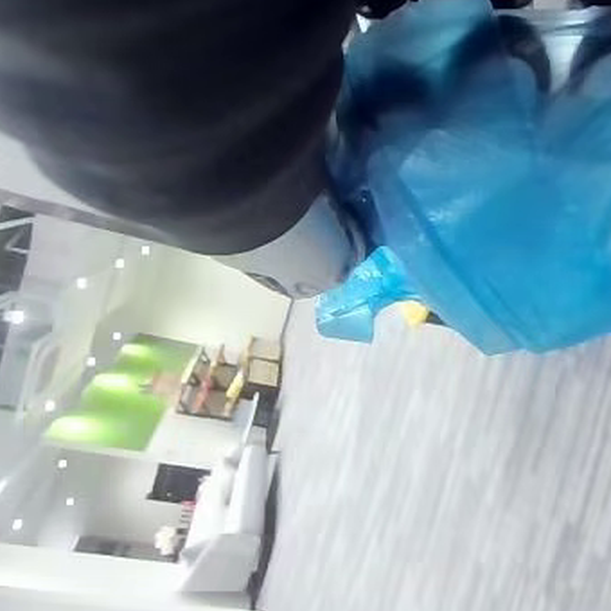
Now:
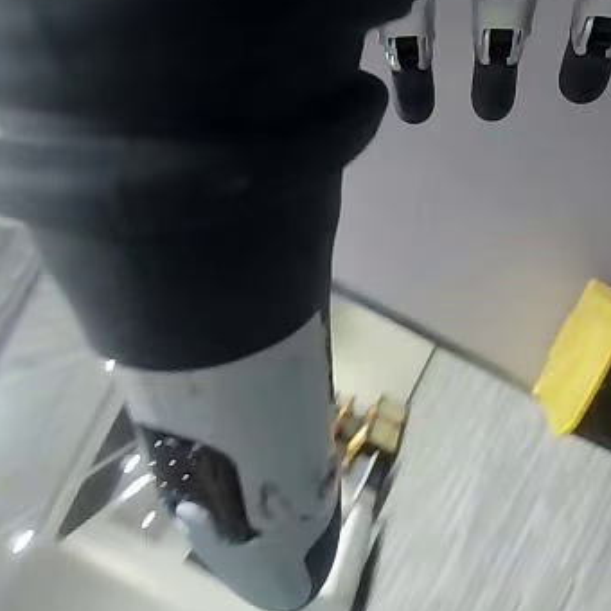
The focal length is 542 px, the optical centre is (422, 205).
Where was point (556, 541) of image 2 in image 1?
[433, 420]
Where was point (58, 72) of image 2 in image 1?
on the gripper
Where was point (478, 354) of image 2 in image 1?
hidden
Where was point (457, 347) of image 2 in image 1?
hidden
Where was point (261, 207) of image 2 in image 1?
on the gripper
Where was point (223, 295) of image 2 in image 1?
on the gripper
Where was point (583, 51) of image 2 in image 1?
on the gripper
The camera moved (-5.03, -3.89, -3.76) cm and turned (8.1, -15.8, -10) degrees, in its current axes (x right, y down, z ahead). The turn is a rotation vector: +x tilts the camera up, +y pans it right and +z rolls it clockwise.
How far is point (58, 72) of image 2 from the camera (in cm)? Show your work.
Same point in image 1: it moves with the camera, so can't triangulate
Depth ≈ 4.8 cm
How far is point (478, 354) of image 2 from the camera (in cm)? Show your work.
Same point in image 1: hidden, so can't triangulate
Depth ≈ 152.3 cm
